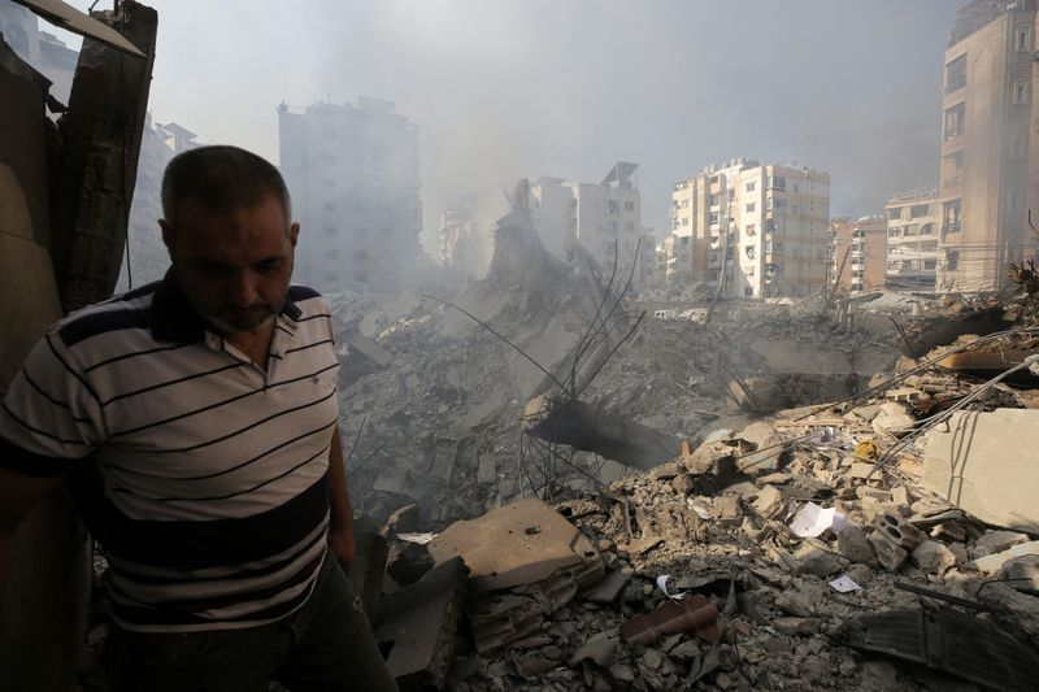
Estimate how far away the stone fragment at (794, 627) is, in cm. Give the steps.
Opposite edges: (773, 625), (819, 627)
Real size ≈ 22.9 cm
Apparent size = √((819 − 773)² + (627 − 625)²) = 46 px
Focal length ≈ 510 px
Distance = focal length × real size / apparent size = 510 × 22.9 / 46 = 253.9 cm
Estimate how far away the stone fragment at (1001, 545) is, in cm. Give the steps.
Opposite edges: (971, 553), (1029, 536)
Real size ≈ 37.6 cm
Apparent size = √((1029 − 971)² + (553 − 536)²) = 60 px
Distance = focal length × real size / apparent size = 510 × 37.6 / 60 = 319.6 cm
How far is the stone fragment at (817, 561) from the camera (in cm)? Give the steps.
Opposite edges: (794, 552), (842, 570)
Real size ≈ 31.3 cm
Apparent size = √((842 − 794)² + (570 − 552)²) = 51 px
Distance = focal length × real size / apparent size = 510 × 31.3 / 51 = 313.0 cm
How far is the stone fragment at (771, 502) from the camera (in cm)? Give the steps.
Opposite edges: (781, 491), (757, 515)
Real size ≈ 25.9 cm
Apparent size = √((781 − 757)² + (515 − 491)²) = 34 px
Distance = focal length × real size / apparent size = 510 × 25.9 / 34 = 388.5 cm
